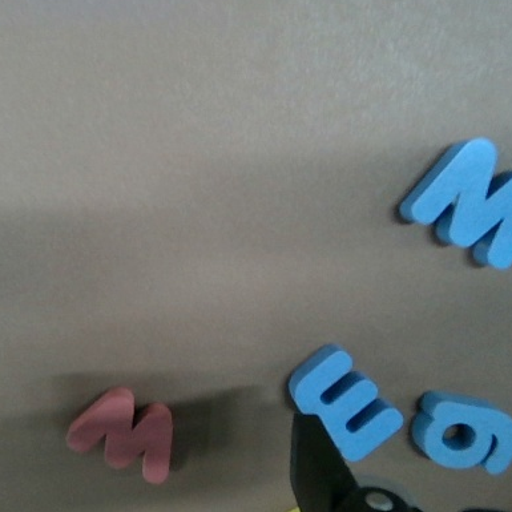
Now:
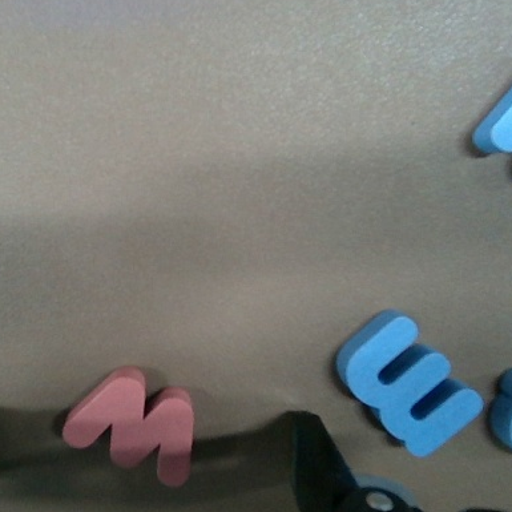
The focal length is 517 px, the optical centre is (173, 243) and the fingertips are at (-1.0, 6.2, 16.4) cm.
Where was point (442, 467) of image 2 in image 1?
[370, 470]
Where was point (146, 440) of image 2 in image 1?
[134, 446]
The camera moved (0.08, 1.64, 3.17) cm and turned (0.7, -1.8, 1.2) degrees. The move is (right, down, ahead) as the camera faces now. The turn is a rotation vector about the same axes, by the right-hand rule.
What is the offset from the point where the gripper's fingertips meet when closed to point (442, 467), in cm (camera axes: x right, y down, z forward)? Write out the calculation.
Same point in image 1: (370, 470)
Lens distortion: small
Corrected for the turn = (370, 470) rotated by (-0.7, 1.8, -1.2) degrees = (395, 476)
Shift in x = 395 - 442 = -47 px
Pixels from centre = 395 - 173 = 222 px
Depth = (focal length × move right - pixels from centre × move ahead) / shift = (517 × 0.08 - 222 × 3.17) / (-47) = (41.36 - 703.74) / (-47) = -662.38 / (-47) = 14.1 cm
Right of the camera = (x - centre x) × depth / focal length = (442 - 173) × 14.1 / 517 = 7.3 cm
Down from the camera = (y - centre y) × depth / focal length = (467 - 243) × 14.1 / 517 = 6.1 cm
Offset = (right, down, depth) - fingertips = (7.3, 6.1, 14.1) - (-1.0, 6.2, 16.4) = (8.3, -0.1, -2.3) cm
Between the fingers? no
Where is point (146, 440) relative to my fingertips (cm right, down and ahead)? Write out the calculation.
Same point in image 1: (134, 446)
Lens distortion: small
Corrected for the turn = (134, 446) rotated by (-0.7, 1.8, -1.2) degrees = (154, 454)
Shift in y = 454 - 440 = 14 px
Pixels from centre = 454 - 243 = 211 px
Depth = (focal length × move down - pixels from centre × move ahead) / shift = (517 × 1.64 - 211 × 3.17) / 14 = (847.88 - 668.87) / 14 = 179.01 / 14 = 12.8 cm
Right of the camera = (x - centre x) × depth / focal length = (146 - 173) × 12.8 / 517 = -0.7 cm
Down from the camera = (y - centre y) × depth / focal length = (440 - 243) × 12.8 / 517 = 4.9 cm
Offset = (right, down, depth) - fingertips = (-0.7, 4.9, 12.8) - (-1.0, 6.2, 16.4) = (0.3, -1.3, -3.6) cm
Between the fingers? maybe
